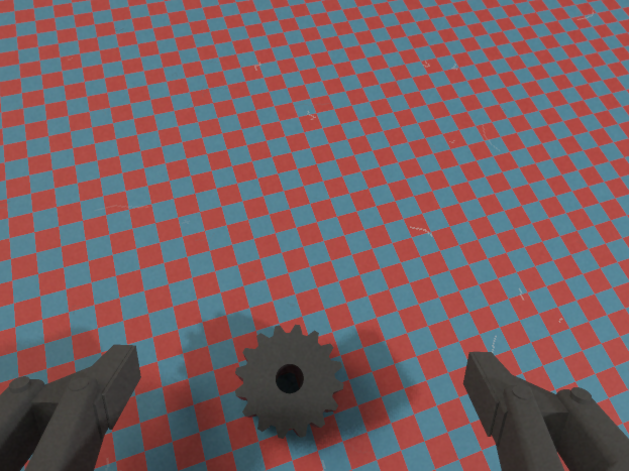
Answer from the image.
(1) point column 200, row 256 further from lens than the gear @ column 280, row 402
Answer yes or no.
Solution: Yes
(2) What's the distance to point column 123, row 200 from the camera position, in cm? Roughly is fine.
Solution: Approx. 17 centimetres
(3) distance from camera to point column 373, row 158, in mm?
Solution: Approx. 192 millimetres
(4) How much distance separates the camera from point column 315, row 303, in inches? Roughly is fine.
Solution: Approx. 6 inches
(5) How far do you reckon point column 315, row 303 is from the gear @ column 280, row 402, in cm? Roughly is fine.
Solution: Approx. 5 centimetres
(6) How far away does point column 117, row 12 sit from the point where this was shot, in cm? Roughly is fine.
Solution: Approx. 22 centimetres
